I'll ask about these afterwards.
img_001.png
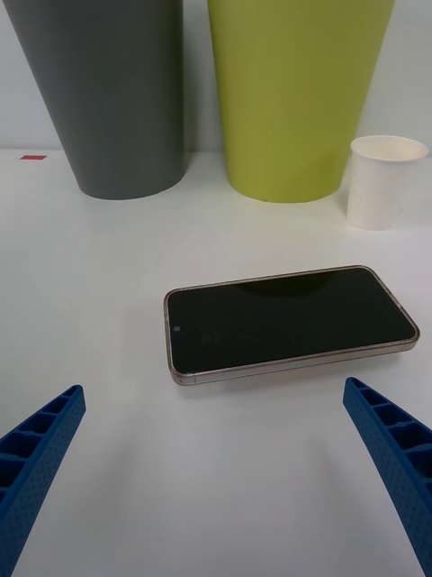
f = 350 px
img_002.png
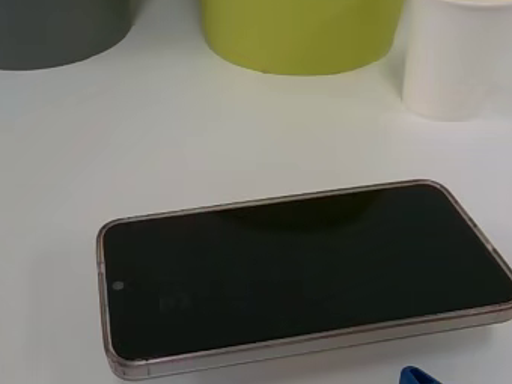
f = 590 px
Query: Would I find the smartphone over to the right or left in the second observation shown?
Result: left
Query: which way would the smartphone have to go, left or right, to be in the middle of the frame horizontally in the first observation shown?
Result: left
